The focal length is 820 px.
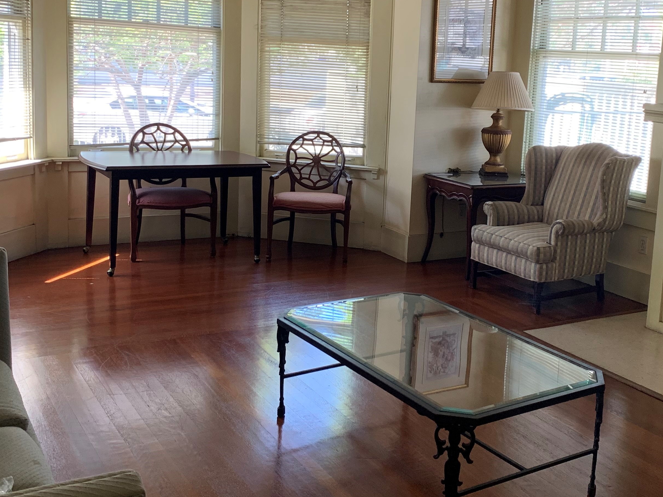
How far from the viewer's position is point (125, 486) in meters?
1.47

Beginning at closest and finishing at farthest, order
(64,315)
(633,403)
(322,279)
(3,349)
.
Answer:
(3,349) → (633,403) → (64,315) → (322,279)

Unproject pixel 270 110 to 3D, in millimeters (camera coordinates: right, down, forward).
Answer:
(-473, -1091, 6460)

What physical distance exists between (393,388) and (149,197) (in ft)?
11.3

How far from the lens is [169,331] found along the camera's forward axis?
4.46m

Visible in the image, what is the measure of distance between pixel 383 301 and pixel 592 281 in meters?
2.42

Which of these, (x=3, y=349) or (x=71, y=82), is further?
(x=71, y=82)

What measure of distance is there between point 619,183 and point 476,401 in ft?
9.20

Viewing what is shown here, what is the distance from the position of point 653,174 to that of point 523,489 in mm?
2792

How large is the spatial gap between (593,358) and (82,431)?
2438mm

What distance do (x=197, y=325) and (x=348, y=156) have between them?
2.36m

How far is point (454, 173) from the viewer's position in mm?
5848

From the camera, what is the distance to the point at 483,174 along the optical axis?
5.80m

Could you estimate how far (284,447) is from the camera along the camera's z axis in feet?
10.4

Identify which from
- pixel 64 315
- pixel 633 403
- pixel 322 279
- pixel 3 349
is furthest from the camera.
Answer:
pixel 322 279

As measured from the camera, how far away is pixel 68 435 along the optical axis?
127 inches

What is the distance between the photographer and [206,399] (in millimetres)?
3586

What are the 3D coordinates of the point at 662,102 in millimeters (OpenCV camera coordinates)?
(2030, -897, 4814)

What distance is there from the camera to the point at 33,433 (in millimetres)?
2505

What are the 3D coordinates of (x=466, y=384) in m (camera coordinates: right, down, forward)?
(0.46, 0.46, 2.75)

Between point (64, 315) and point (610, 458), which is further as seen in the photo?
point (64, 315)

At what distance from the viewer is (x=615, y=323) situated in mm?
4719

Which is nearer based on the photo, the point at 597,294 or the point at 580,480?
the point at 580,480
